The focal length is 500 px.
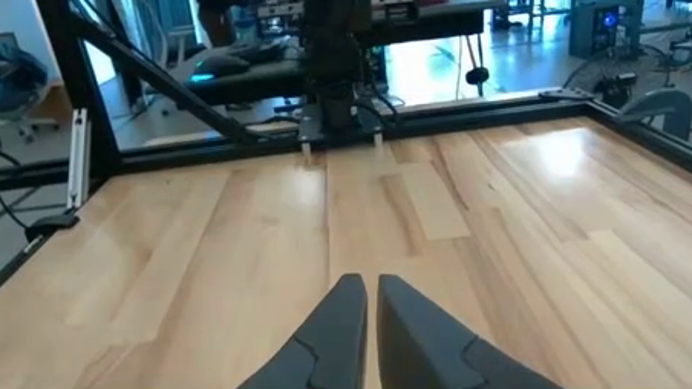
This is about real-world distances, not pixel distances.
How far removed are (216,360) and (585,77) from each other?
121.67 inches

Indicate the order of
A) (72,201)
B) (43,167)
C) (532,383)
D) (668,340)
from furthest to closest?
(43,167)
(72,201)
(668,340)
(532,383)

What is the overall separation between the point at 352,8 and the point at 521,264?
297mm

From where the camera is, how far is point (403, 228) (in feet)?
1.624

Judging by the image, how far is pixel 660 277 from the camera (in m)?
0.380

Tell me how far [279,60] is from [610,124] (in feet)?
2.254

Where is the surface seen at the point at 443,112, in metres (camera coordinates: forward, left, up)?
(0.785, -0.151, 0.127)

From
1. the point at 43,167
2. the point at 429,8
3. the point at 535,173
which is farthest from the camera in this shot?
the point at 429,8

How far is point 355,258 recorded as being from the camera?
456 mm

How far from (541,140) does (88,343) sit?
58.1 cm

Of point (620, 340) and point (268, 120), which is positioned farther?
point (268, 120)

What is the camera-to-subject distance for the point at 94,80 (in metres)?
0.689

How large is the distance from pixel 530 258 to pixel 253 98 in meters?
0.768

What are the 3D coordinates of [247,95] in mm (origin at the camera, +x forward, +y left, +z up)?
(1051, 210, 209)

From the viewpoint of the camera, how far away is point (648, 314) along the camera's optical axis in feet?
1.131

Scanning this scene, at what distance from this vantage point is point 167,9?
489.7 centimetres

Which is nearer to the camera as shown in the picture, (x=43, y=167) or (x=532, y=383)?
(x=532, y=383)

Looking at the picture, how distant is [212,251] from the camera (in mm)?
496

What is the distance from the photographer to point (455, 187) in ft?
1.863

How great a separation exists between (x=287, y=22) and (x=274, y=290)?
0.298 m

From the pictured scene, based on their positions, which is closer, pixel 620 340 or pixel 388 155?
pixel 620 340

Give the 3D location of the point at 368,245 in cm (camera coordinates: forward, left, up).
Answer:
(47.1, -2.1, -4.9)

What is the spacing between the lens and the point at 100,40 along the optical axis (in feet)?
2.200
